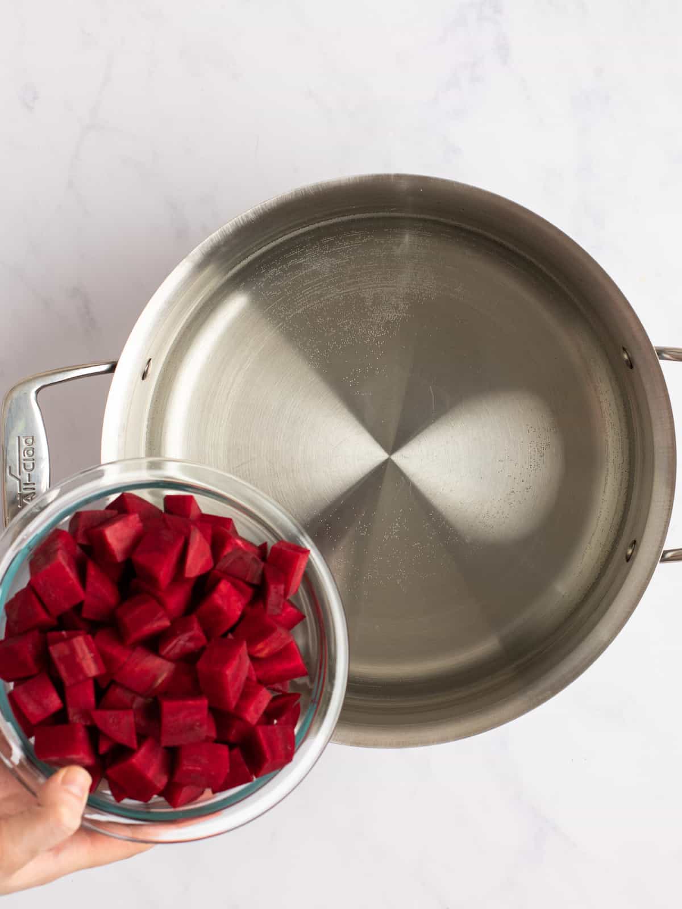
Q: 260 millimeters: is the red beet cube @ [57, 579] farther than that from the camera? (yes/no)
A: Yes.
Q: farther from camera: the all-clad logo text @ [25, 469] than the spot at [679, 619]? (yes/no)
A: No.
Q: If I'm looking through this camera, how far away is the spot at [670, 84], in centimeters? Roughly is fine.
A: 65 centimeters.
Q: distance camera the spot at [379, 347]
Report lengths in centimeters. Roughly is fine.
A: 62 centimeters.
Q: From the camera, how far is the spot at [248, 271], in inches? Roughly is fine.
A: 25 inches.
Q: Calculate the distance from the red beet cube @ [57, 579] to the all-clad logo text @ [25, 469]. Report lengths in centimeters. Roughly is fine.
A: 12 centimeters.
